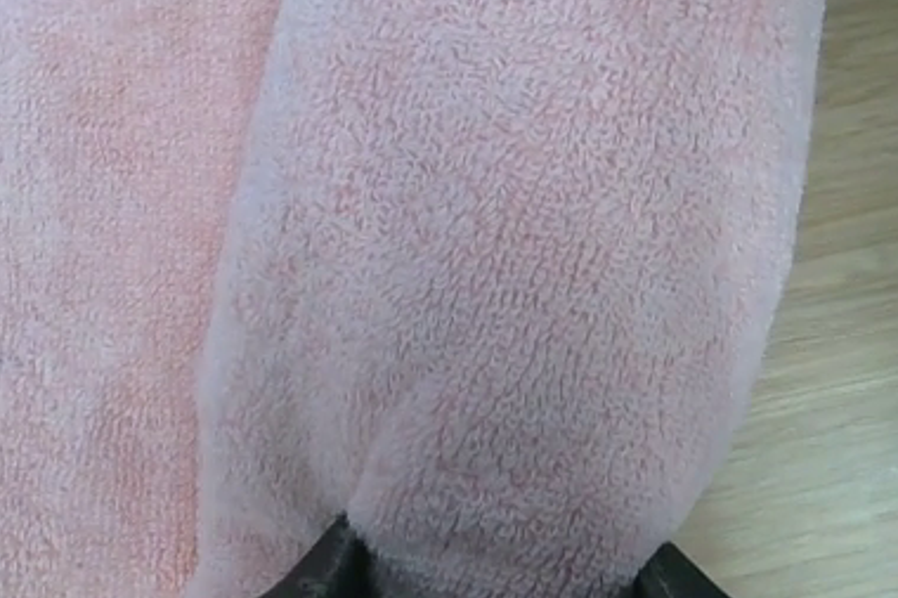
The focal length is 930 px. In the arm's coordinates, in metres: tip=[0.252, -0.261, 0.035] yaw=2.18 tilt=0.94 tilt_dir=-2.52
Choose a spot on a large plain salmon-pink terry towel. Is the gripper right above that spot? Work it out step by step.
Large plain salmon-pink terry towel: at (296, 195)
Spot straight below the gripper: (505, 548)
Gap right in the picture ~ -0.028 m
Gap up in the picture ~ 0.049 m
Picture right, in the arm's axes = (cos(yaw), sin(yaw)) = (cos(2.18), sin(2.18)) = (-0.572, 0.820)
Picture up, in the arm's axes = (-sin(yaw), cos(yaw)) = (-0.820, -0.572)
Move = gap right * picture right + gap up * picture up = -0.028 * (-0.572, 0.820) + 0.049 * (-0.820, -0.572) = (-0.024, -0.051) m
New position = tip + move = (0.252, -0.261) + (-0.024, -0.051) = (0.228, -0.312) m
Length of the move = sqrt((-0.024)**2 + (-0.051)**2) = 0.056 m
Lined up (within 0.02 m)? 0.056 >= 0.02, so no
